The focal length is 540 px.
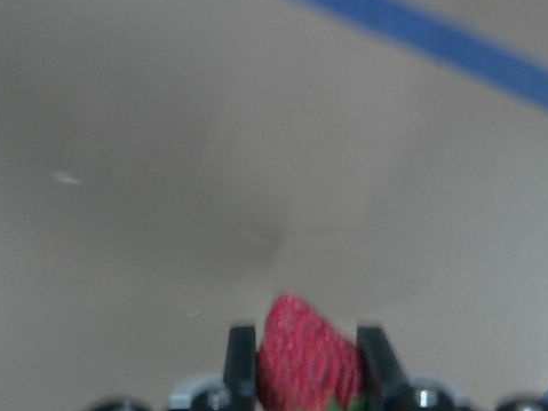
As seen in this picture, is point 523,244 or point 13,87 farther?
point 523,244

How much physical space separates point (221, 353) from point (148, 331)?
2.5cm

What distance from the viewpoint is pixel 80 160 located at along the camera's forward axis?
0.469 feet

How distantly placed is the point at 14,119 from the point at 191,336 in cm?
8.2

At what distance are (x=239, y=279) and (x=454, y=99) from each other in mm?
80

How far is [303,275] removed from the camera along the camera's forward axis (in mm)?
164

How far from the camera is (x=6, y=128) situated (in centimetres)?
13.8

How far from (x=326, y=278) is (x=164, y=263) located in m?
0.050

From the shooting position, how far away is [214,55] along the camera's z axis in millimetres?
133

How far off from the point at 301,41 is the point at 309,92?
0.013m

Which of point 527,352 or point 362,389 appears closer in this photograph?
point 362,389

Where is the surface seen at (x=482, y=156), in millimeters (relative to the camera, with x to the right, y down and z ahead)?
(58, -14, 151)

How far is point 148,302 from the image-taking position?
0.164 meters

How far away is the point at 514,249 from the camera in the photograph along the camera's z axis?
0.166m

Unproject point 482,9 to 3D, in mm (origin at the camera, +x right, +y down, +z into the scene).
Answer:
(51, -48, 133)

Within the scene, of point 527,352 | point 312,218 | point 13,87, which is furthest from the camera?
point 527,352

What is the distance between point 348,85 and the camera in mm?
139

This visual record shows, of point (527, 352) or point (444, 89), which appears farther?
point (527, 352)

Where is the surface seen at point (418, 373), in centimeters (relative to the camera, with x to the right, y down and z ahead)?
(5.1, 5.9, 18.6)

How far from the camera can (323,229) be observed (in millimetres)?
157

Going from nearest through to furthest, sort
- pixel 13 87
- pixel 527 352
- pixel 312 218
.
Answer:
pixel 13 87 → pixel 312 218 → pixel 527 352

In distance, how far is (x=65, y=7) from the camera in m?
0.126
